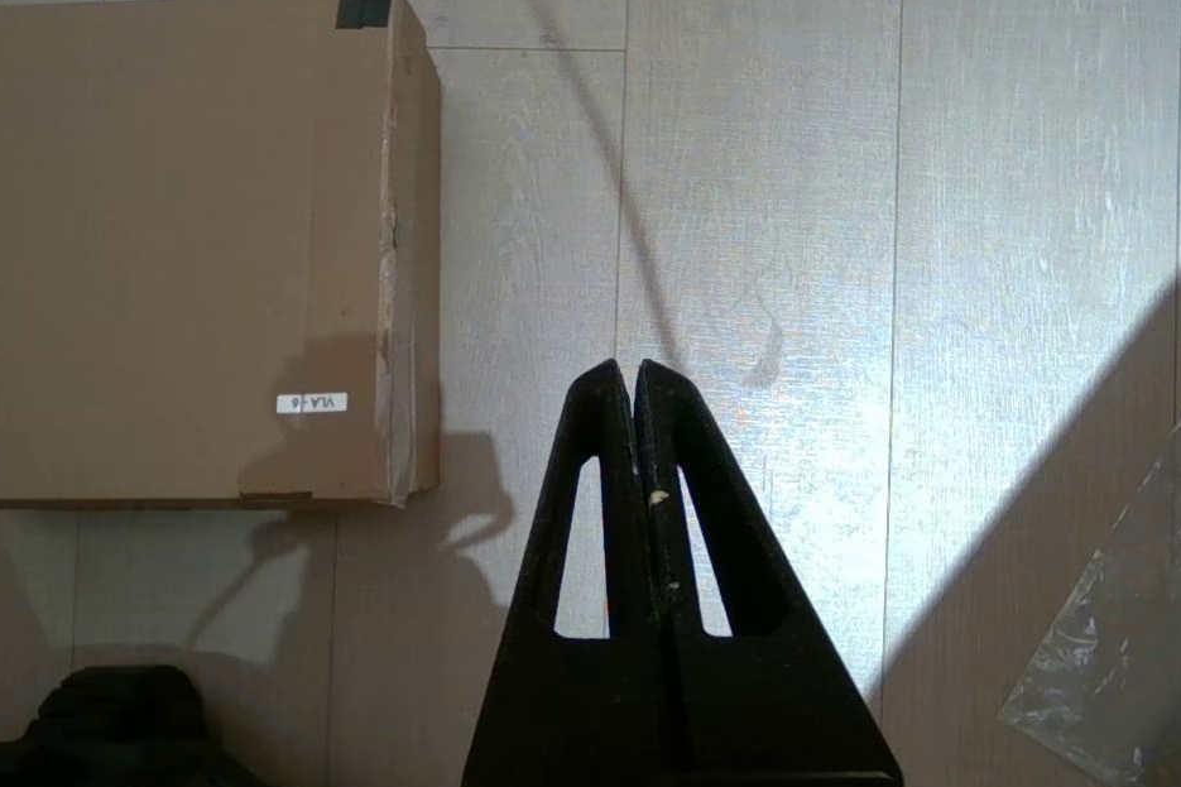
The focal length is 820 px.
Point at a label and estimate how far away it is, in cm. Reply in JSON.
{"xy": [298, 403], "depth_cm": 46.3}
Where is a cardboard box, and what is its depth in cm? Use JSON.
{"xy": [135, 308], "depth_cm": 47.6}
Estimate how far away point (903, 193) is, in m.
0.614
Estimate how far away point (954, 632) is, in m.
0.610
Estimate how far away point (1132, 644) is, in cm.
60.8
